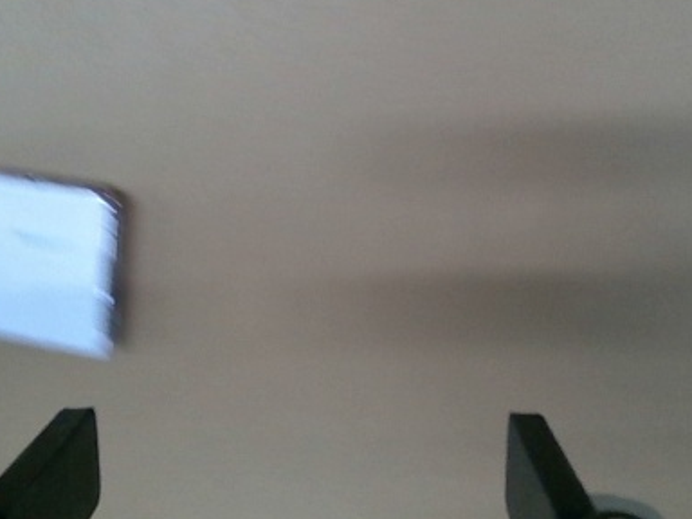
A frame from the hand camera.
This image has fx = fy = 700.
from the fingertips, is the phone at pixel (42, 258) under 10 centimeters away No.
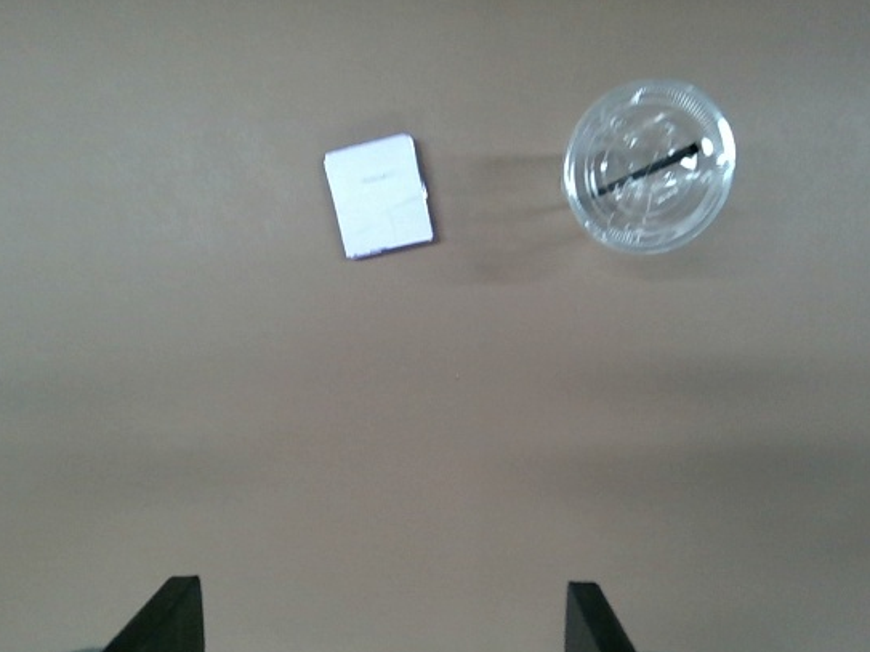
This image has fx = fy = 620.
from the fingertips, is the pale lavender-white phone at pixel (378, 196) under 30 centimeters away No.
